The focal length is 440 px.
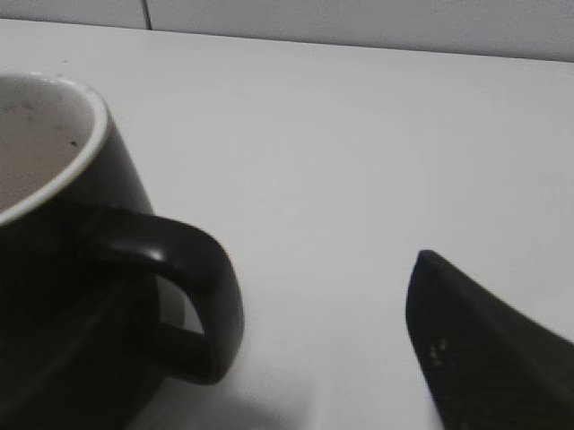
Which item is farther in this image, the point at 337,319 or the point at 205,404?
the point at 337,319

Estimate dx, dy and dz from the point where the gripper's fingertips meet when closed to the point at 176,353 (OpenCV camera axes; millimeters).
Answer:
(-30, 18, 3)

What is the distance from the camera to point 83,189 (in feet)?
0.328

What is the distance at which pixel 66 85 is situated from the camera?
0.422 feet

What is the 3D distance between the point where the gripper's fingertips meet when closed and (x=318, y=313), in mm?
53

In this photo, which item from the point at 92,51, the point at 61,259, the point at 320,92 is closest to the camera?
the point at 61,259

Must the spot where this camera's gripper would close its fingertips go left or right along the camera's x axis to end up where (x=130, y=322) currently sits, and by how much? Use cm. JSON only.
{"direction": "left", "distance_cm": 3.5}

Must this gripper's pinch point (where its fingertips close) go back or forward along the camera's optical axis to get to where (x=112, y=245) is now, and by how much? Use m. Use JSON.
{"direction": "back", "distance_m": 0.023}

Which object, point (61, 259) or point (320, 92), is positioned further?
point (320, 92)

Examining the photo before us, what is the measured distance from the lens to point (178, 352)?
12.4cm

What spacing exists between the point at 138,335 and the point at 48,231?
33 mm

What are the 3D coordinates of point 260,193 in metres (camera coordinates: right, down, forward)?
(-0.014, -0.002, 0.221)

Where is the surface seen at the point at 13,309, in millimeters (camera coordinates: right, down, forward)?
(-58, 23, 93)

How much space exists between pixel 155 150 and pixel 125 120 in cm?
4.1

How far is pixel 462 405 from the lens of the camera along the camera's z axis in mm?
92

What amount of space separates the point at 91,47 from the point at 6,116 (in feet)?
0.788

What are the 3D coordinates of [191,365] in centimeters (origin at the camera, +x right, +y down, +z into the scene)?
(-2.7, 4.6, 12.2)

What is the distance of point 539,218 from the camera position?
0.675ft

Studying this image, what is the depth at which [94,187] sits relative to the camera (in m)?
0.103

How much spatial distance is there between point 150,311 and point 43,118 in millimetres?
72

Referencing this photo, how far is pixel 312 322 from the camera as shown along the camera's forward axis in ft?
0.547

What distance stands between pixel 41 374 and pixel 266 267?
12.1 cm

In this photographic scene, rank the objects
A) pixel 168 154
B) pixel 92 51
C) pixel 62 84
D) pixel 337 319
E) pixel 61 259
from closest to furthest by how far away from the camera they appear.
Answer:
pixel 61 259 → pixel 62 84 → pixel 337 319 → pixel 168 154 → pixel 92 51

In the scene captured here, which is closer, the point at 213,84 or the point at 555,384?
the point at 555,384

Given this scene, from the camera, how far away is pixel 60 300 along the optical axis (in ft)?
0.329

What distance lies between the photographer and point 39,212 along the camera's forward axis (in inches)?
3.56

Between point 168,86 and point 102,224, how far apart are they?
0.221m
